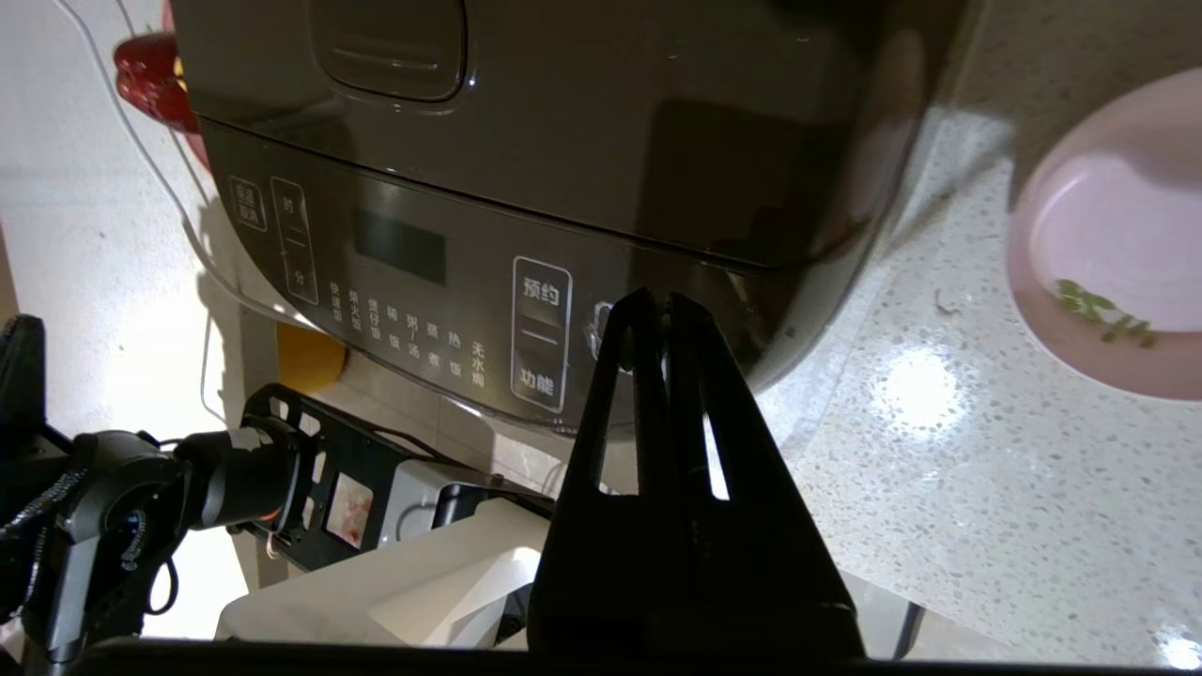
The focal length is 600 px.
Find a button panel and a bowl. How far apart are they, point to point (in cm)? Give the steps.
Button panel: at (540, 333), depth ≈ 17.2 cm
Bowl: at (1117, 234), depth ≈ 25.6 cm
Offset in the image plane ≈ 24.4 cm
Depth offset = 25.6 - 17.2 = 8.4 cm
Distance = √(offset in the image plane² + depth offset²) = √(24.4² + 8.4²) = 25.8 cm
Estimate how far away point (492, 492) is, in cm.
48.7
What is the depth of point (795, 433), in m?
0.344
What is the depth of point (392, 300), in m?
0.200
